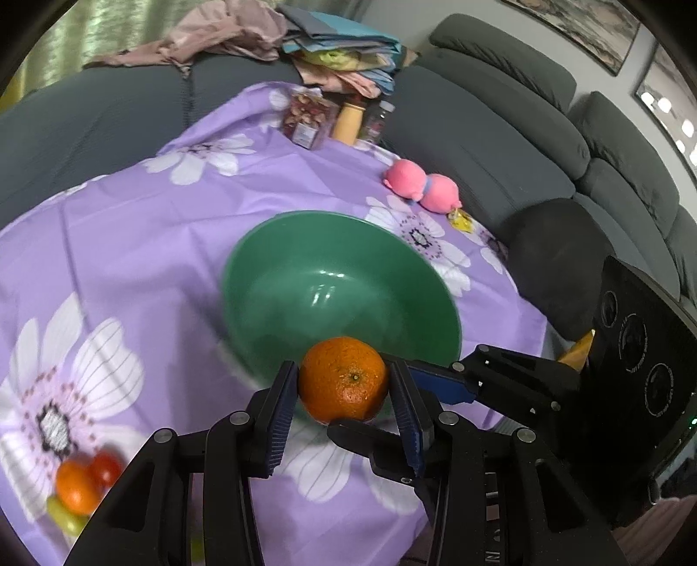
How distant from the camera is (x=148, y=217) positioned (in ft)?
0.874

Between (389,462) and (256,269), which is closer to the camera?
(389,462)

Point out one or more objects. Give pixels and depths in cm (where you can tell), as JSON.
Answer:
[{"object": "green bowl", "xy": [304, 278], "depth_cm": 29.0}, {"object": "red fruit", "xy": [106, 468]}, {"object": "pink plush toy", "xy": [422, 185], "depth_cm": 52.1}, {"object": "green fruit", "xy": [65, 518]}, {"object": "grey sofa", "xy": [500, 130], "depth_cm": 54.8}, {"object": "bottle", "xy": [349, 123], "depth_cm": 59.4}]

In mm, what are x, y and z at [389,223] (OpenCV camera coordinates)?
(71, -127, 437)

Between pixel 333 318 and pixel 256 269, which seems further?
pixel 333 318

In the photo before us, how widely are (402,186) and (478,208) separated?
24.7cm

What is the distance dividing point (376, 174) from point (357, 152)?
9.2 cm

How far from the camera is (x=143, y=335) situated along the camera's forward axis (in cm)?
17.5

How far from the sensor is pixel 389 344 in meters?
0.284

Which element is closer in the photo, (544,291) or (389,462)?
(389,462)

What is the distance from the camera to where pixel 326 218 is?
26.5 cm

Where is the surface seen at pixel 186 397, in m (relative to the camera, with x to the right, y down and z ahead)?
(-0.125, 0.077, 0.171)

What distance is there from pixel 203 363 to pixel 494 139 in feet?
2.599

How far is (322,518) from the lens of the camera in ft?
0.493

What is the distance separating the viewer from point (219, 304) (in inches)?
9.45

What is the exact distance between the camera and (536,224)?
0.515 m

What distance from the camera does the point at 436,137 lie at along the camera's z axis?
23.46 inches

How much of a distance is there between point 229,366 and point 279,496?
0.108 m
